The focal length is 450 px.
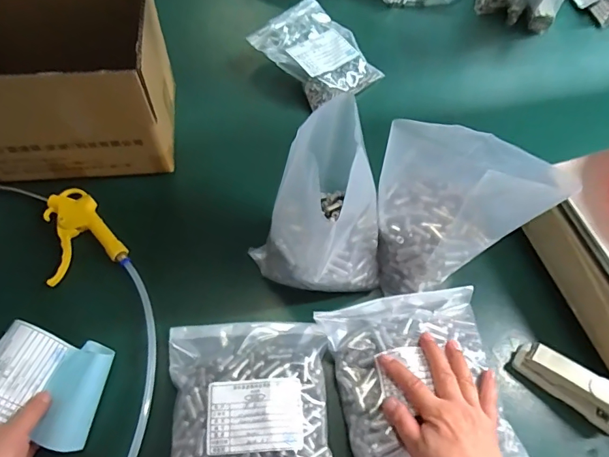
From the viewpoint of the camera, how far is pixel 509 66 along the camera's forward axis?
0.80m

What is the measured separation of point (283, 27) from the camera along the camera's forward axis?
2.407 ft

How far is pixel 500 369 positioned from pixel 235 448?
32.1 centimetres

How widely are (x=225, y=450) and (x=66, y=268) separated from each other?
31.2 centimetres

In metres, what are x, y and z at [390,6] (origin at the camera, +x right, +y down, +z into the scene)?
(0.156, -0.410, 0.838)

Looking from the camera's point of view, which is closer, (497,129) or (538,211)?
(538,211)

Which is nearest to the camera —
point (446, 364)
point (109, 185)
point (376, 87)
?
point (446, 364)

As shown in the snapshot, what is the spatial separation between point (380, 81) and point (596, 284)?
1.390 ft

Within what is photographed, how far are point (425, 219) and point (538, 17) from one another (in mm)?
515

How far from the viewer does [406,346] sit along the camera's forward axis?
0.51 m

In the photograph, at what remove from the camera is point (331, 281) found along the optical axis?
0.51 meters

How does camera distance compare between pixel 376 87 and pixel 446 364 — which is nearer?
pixel 446 364

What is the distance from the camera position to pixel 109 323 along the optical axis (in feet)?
1.83

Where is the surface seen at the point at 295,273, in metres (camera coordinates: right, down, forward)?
(-0.011, 0.051, 0.506)

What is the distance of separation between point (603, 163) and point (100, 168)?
2.082 feet

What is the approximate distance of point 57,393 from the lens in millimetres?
479

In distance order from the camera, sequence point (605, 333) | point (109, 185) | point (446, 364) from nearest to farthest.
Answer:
point (446, 364) < point (605, 333) < point (109, 185)

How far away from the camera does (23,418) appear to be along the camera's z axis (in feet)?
1.48

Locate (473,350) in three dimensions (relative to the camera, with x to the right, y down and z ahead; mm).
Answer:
(190, 138, 520)

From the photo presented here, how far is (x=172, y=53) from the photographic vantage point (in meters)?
0.74

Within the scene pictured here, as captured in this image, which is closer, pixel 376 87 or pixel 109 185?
pixel 109 185

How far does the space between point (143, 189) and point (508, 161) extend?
0.48m

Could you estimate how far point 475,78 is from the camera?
0.79m
